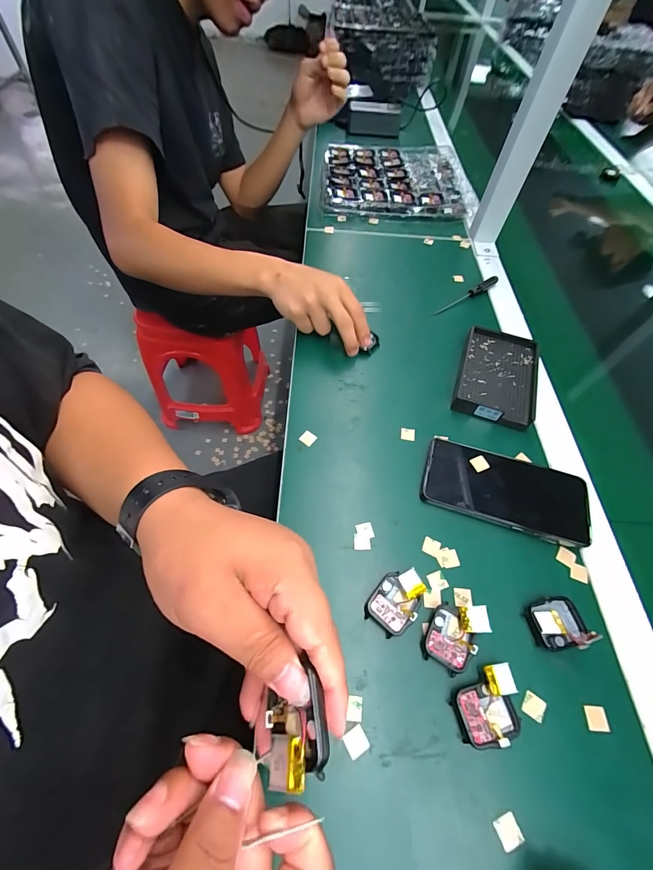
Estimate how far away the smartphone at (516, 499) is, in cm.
36.1
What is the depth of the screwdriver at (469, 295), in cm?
53.9
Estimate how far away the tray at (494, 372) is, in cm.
44.6
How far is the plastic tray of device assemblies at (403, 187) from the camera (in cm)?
71.5
